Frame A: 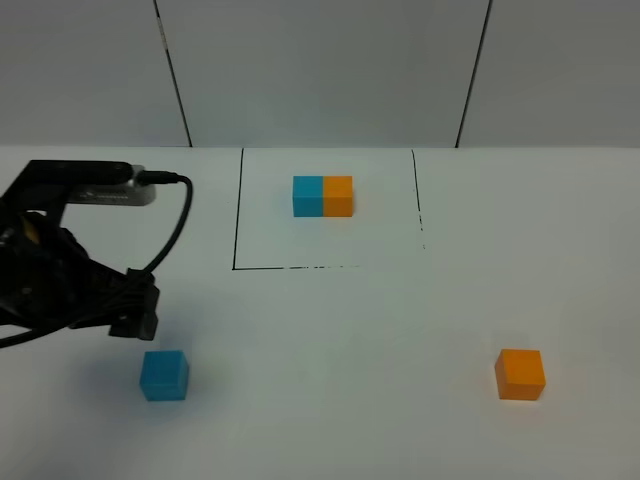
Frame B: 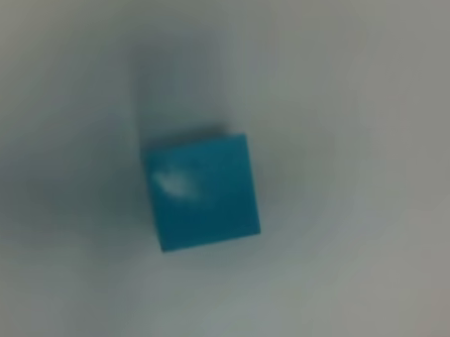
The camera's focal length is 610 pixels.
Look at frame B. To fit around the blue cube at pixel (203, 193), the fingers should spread 0.04 m.
